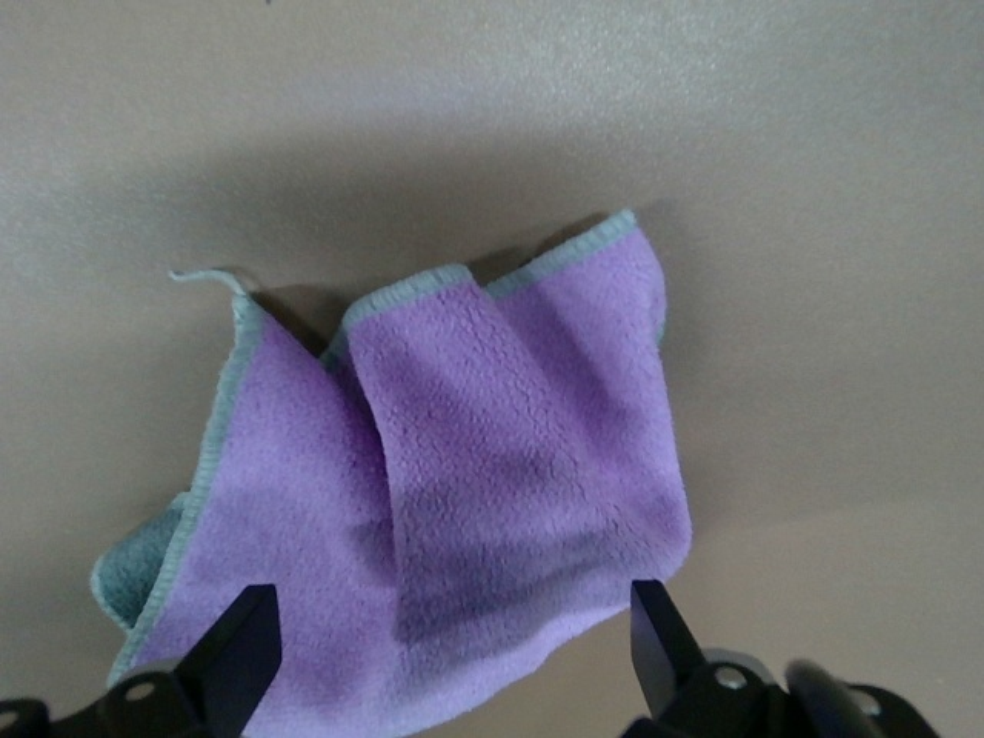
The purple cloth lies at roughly 158 millimeters from the camera.
